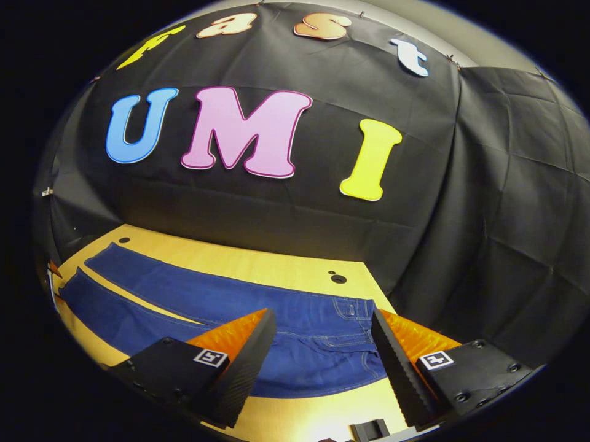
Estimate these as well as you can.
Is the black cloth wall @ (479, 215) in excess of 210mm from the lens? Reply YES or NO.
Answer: YES
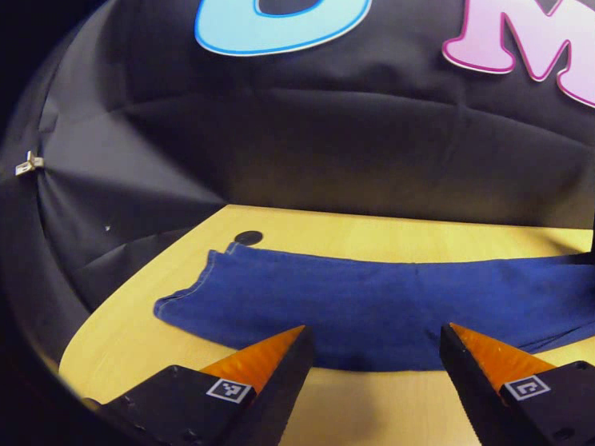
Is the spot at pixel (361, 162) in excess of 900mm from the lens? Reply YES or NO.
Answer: NO
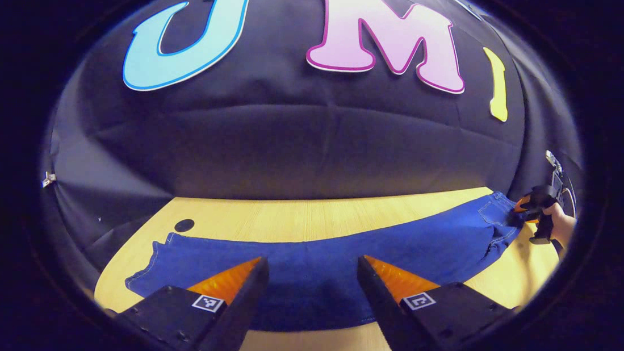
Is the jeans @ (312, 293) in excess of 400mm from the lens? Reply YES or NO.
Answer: NO
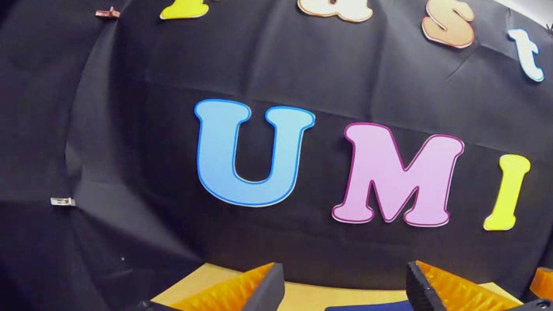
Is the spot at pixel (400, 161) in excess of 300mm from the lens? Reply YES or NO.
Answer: YES
